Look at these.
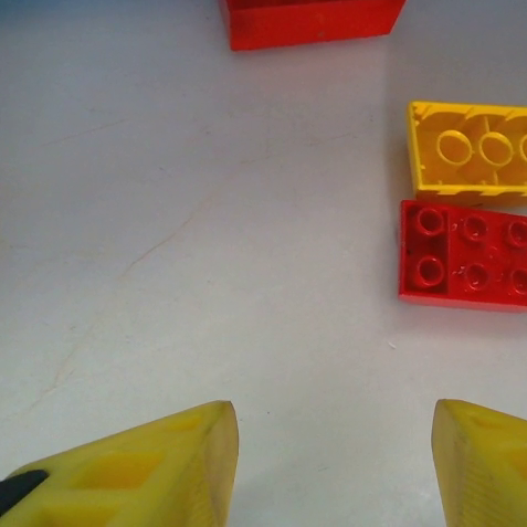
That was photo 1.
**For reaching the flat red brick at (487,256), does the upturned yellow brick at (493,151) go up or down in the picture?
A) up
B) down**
B) down

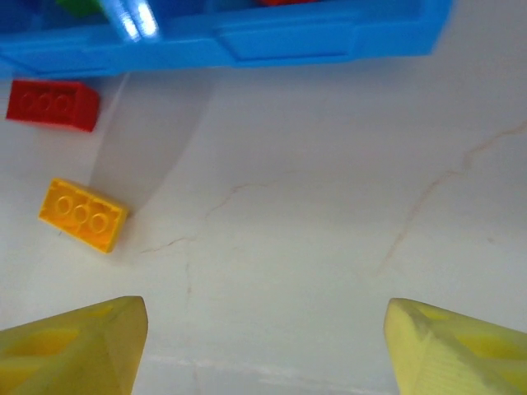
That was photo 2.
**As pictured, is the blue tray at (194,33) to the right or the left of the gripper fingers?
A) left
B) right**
A) left

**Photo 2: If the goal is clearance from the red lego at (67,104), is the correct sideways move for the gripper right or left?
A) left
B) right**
B) right

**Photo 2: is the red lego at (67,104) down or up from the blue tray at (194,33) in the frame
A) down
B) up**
A) down

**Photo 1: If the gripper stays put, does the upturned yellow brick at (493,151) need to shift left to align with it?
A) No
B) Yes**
B) Yes

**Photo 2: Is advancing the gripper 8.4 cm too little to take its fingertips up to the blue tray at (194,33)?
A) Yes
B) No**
A) Yes

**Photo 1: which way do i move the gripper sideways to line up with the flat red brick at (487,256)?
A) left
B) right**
B) right

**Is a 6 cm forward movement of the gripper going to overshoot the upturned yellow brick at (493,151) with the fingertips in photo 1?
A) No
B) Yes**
A) No

